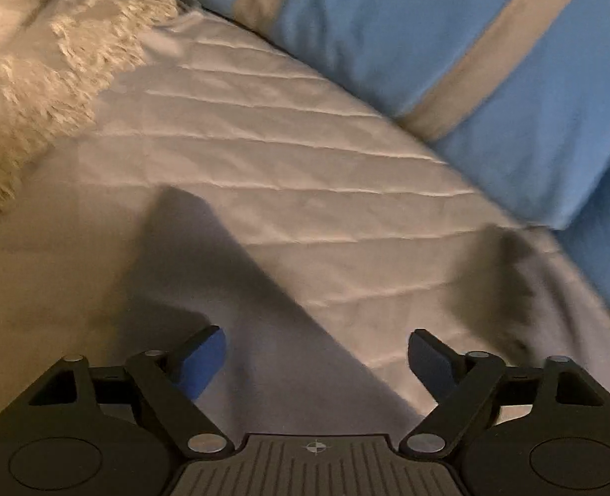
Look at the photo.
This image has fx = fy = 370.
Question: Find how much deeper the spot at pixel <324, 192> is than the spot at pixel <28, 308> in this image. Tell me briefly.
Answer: About 118 mm.

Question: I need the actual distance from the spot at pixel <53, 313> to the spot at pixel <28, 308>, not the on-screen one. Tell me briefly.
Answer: 13 mm or so.

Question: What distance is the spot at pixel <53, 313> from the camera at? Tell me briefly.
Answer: 129 mm.

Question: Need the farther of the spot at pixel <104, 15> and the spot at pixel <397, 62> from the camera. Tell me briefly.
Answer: It would be the spot at pixel <397, 62>.

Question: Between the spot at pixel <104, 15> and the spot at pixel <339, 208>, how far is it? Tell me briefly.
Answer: They're about 238 mm apart.

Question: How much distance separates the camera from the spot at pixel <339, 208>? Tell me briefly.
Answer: Estimated at 240 mm.

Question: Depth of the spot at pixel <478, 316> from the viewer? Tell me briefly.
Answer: Maybe 240 mm.

